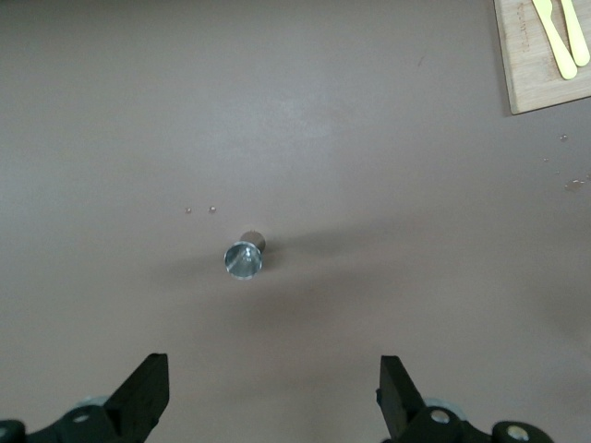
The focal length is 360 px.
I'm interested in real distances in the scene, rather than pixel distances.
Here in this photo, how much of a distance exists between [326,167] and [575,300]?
0.479m

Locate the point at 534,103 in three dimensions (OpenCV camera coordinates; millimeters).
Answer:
(354, -183, 533)

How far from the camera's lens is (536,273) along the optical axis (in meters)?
0.590

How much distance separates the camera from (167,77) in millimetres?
529

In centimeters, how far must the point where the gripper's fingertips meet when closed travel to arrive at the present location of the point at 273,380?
48.4

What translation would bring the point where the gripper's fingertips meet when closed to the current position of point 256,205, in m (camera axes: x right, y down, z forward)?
(-0.056, -0.094, 0.396)

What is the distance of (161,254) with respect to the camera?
0.567 metres

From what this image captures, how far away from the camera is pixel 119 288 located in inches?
22.56

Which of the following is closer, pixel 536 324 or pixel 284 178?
pixel 284 178

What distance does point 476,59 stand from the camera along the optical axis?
1.764ft

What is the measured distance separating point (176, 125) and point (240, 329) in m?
0.337

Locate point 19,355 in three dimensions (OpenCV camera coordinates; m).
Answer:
(-0.459, 0.215, 0.583)

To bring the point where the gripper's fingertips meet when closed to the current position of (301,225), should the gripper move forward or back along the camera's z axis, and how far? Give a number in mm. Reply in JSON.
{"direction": "forward", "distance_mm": 403}

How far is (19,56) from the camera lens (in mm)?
519

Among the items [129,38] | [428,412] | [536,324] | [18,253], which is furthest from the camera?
[536,324]

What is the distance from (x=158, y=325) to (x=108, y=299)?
3.53 inches

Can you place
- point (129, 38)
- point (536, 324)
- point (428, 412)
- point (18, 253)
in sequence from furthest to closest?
point (536, 324)
point (18, 253)
point (129, 38)
point (428, 412)

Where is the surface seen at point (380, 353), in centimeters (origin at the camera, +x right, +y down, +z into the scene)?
(13.9, 21.7, 60.2)

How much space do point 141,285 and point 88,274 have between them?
0.086 metres

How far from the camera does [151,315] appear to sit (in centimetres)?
58.1

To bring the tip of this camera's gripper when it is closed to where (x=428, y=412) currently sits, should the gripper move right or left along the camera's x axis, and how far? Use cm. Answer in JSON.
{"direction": "right", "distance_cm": 4.9}

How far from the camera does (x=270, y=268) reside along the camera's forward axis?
57.6 cm

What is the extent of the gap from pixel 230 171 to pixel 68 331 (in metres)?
0.375

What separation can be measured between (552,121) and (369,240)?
0.340m

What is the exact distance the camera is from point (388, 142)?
55.2 cm

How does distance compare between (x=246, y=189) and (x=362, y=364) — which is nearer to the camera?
(x=246, y=189)

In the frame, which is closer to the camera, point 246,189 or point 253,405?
point 246,189
